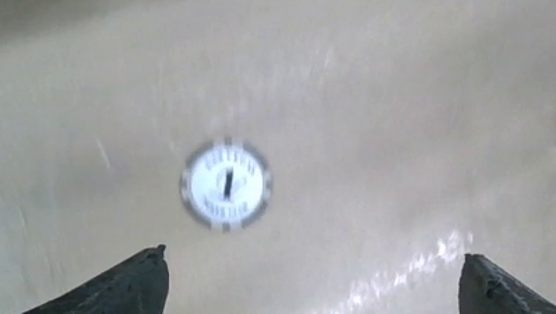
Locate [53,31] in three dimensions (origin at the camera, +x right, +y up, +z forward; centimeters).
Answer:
(-9.2, 5.2, 26.0)

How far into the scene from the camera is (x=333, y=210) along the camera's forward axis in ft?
0.93

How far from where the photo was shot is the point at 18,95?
257mm

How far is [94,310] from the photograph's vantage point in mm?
106

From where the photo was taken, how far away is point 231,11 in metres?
0.28

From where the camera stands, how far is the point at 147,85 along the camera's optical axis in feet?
0.88

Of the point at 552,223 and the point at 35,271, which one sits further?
the point at 552,223

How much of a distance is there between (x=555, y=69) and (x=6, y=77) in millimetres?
266

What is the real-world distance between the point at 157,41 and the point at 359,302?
0.15 m

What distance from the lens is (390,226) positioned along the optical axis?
29.0 cm

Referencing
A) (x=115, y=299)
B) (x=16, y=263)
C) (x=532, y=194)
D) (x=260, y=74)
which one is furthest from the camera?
(x=532, y=194)

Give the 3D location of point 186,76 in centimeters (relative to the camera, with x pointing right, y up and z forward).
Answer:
(-3.9, 3.6, 27.1)

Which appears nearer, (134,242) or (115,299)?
(115,299)

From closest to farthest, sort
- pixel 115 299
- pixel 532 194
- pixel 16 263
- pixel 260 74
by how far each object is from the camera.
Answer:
pixel 115 299 < pixel 16 263 < pixel 260 74 < pixel 532 194

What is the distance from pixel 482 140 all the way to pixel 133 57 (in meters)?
0.17

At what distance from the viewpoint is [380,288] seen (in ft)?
0.94

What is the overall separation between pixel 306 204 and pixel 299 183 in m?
0.01

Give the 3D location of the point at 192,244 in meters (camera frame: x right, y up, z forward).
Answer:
(-0.037, -0.039, 0.270)

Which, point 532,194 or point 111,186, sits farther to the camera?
point 532,194

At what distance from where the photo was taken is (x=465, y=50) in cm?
30.1

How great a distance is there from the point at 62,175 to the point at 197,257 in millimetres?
66

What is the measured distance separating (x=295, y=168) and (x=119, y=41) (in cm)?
9.4

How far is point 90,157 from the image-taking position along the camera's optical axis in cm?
26.2
